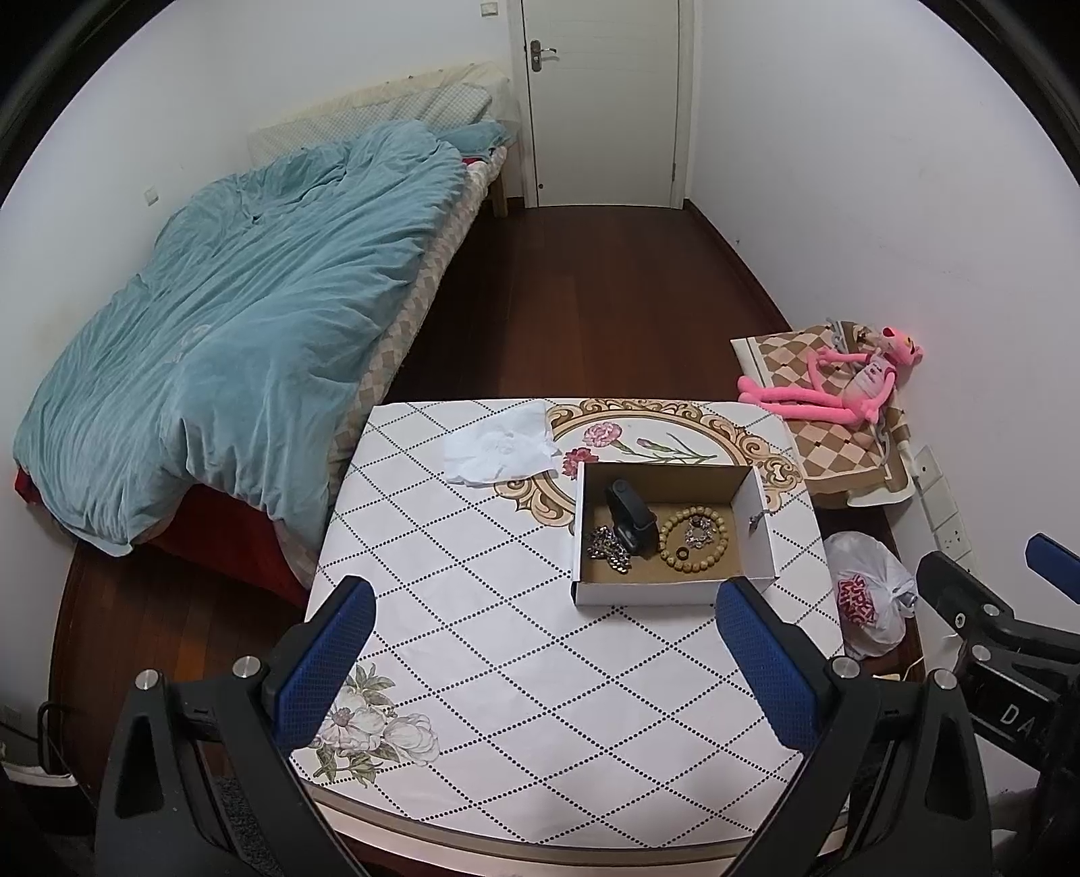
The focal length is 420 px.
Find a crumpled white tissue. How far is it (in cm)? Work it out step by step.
Location: (500, 446)
Endpoints: (443, 466), (552, 432)
Apparent size = √((552 − 443)² + (466 − 432)²) = 114 px
Real size ≈ 13.3 cm
Distance from the camera = focal length × real size ÷ apparent size = 420 × 13.3 ÷ 114 = 49.0 cm
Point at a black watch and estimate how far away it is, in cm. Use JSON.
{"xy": [632, 517], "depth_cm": 37.1}
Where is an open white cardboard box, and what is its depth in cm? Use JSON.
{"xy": [753, 533], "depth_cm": 35.8}
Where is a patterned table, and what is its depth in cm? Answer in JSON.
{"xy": [473, 608], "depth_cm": 37.5}
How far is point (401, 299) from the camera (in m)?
0.67
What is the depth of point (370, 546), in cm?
41.7
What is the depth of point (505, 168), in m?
1.87
